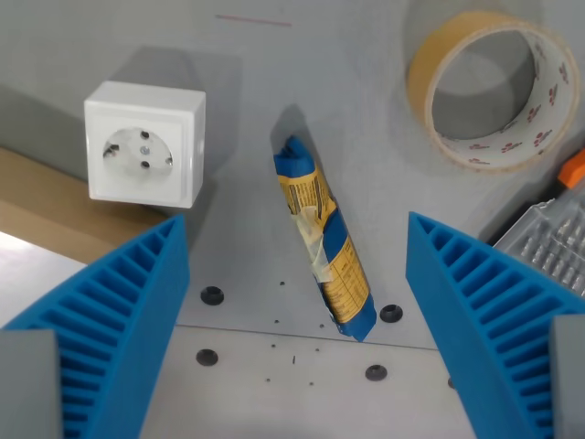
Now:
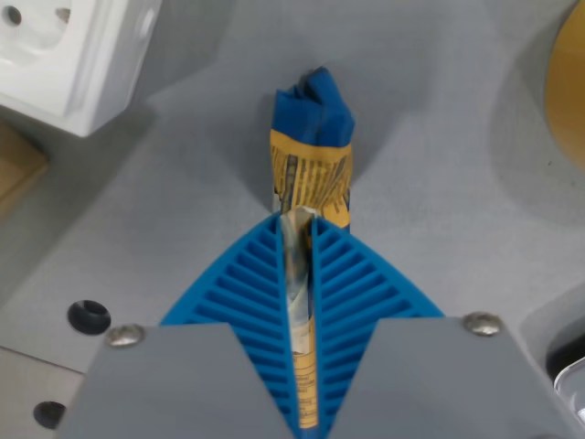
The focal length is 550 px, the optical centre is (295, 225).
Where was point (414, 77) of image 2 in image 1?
[341, 126]
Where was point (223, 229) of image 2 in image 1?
[268, 230]
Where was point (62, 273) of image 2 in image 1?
[192, 276]
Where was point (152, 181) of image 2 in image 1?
[224, 216]
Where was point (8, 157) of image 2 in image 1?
[154, 224]
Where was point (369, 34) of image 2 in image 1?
[310, 113]
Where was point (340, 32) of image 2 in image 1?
[295, 116]
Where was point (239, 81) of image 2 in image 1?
[253, 154]
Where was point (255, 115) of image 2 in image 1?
[266, 168]
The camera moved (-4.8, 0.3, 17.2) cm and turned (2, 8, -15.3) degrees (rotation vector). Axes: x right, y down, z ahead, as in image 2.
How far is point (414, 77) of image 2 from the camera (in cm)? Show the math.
Match in image 1: (341, 126)
Lens distortion: small
With the camera's turn undone = (341, 126) rotated by (-2, -8, 15.3) degrees = (287, 151)
Parallax in x = 287 - 414 = -127 px
Pixels from centre = 287 - 295 = -8 px
Depth = (focal length * move right - pixels from centre * move ahead) / parallax = (550 * (-4.8) - (-8) * 17.2) / (-127) = (-2640 - (-137.6)) / (-127) = -2502.4 / (-127) = 19.7 cm
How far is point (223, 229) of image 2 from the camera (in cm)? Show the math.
Match in image 1: (268, 230)
Lens distortion: small
With the camera's turn undone = (268, 230) rotated by (-2, -8, 15.3) degrees = (188, 231)
Parallax in x = 188 - 223 = -35 px
Pixels from centre = 188 - 295 = -107 px
Depth = (focal length * move right - pixels from centre * move ahead) / parallax = (550 * (-4.8) - (-107) * 17.2) / (-35) = (-2640 - (-1840.4)) / (-35) = -799.6 / (-35) = 22.8 cm
